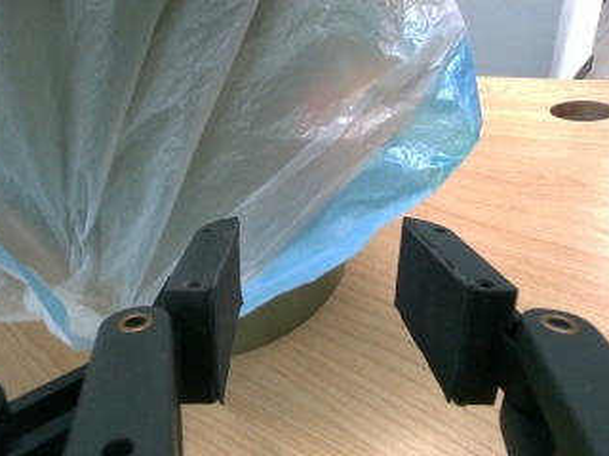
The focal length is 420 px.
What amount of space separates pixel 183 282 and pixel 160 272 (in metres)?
0.100

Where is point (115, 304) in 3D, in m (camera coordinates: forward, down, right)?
(0.166, 0.032, -0.078)

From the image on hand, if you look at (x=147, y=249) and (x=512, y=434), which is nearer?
(x=512, y=434)

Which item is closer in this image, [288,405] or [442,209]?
[288,405]

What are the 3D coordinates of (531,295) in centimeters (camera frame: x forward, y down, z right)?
(21.3, 3.4, 11.4)

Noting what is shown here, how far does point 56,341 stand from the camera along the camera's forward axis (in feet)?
0.770

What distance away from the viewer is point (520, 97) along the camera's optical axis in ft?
1.390

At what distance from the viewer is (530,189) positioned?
0.948 ft

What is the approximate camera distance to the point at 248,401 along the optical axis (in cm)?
18.6

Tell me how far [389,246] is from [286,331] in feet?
0.292

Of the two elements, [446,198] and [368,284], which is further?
[446,198]

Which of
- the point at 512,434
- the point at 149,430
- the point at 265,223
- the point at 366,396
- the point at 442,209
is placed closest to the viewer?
the point at 149,430

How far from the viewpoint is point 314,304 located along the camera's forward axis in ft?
0.724

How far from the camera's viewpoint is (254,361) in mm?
204

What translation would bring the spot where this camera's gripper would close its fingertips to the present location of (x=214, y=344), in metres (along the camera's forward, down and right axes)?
(-0.039, 0.015, -0.020)

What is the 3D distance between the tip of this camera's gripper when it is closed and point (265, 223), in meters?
0.049

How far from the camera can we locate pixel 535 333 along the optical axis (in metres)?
0.067

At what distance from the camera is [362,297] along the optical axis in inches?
9.05

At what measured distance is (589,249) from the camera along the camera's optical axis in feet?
0.766

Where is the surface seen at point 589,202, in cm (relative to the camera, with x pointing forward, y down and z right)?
(26.8, -1.6, 17.9)

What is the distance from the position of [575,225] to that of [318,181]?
7.18 inches

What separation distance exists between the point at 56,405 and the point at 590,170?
1.118 feet

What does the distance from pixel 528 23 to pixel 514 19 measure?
0.153 ft

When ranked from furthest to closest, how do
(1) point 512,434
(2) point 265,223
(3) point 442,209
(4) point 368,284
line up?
(3) point 442,209
(4) point 368,284
(2) point 265,223
(1) point 512,434

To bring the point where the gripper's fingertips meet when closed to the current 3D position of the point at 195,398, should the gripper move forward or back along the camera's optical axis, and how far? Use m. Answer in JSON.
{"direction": "back", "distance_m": 0.036}

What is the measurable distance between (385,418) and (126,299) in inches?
4.61

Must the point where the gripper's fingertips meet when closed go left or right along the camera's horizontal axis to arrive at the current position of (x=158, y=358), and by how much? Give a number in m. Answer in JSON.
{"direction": "left", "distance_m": 0.025}
